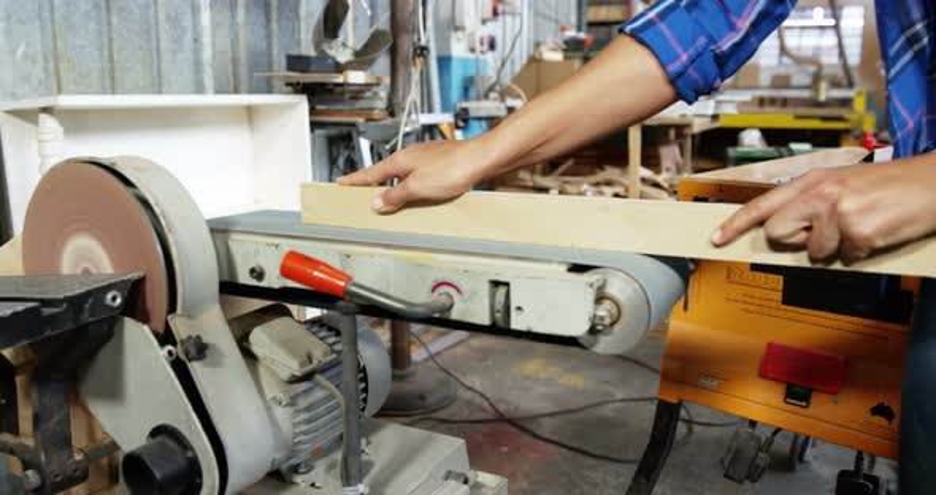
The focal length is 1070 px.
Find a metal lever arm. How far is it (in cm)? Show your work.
Location: (354, 289)
Edge pixels: (280, 265), (448, 311)
Apparent span = √((448 - 280)² + (311 - 265)²) = 174 px
Actual span ≈ 19.2 cm
Distance from the camera = focal length × actual span / apparent span = 1070 × 19.2 / 174 = 118.1 cm
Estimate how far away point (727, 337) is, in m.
1.721
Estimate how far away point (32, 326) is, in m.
1.157
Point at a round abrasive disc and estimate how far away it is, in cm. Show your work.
Location: (95, 235)
Edge pixels: (38, 186), (168, 297)
Apparent span = √((168 - 38)² + (297 - 186)²) = 171 px
Actual span ≈ 20.8 cm
Distance from the camera = focal length × actual span / apparent span = 1070 × 20.8 / 171 = 130.2 cm
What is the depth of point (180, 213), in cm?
127.6
